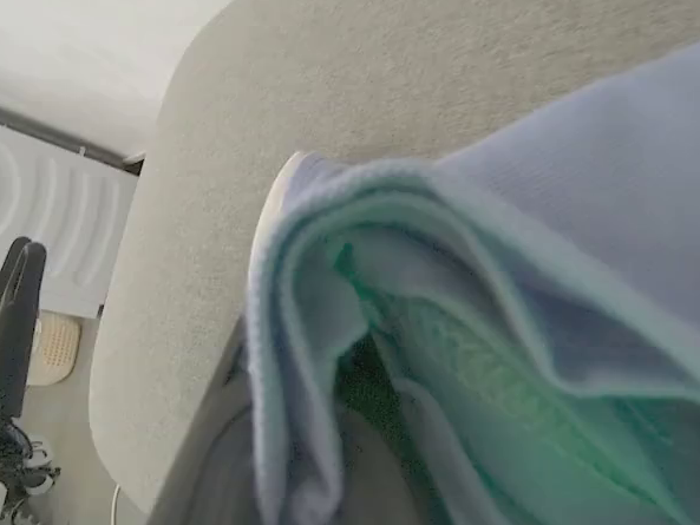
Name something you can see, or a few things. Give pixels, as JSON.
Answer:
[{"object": "garment", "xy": [673, 306]}]

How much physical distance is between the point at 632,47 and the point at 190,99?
0.417 m

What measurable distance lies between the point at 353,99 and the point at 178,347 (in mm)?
204

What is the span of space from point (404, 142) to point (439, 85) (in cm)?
3.0

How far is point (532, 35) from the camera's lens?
0.755 feet

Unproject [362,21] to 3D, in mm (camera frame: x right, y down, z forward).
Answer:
(8, -141, 333)

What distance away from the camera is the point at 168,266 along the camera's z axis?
1.464ft

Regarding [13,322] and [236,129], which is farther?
[236,129]

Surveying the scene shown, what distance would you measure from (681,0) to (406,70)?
0.413 feet

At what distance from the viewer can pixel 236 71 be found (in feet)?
1.505

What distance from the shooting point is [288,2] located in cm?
42.6

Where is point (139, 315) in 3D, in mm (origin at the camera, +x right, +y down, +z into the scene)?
(-172, 44, 469)

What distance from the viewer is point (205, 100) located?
492 mm

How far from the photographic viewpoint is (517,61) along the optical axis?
23.3cm

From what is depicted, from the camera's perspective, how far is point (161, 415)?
15.13 inches

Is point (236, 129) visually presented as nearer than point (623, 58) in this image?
No

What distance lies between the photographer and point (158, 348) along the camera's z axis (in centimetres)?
41.8
